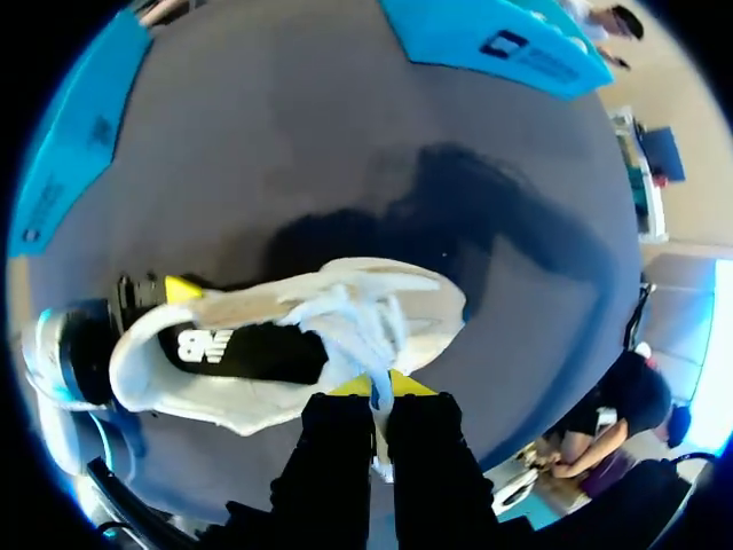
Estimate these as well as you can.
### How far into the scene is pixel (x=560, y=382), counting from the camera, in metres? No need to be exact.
around 0.32 metres

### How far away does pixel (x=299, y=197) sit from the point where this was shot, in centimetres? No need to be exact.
around 20 centimetres

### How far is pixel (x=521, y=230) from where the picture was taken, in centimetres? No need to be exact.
around 26 centimetres

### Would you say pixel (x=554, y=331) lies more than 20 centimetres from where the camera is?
yes

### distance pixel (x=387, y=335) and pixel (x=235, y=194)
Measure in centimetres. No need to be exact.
around 18 centimetres

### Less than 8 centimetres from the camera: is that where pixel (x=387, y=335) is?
no

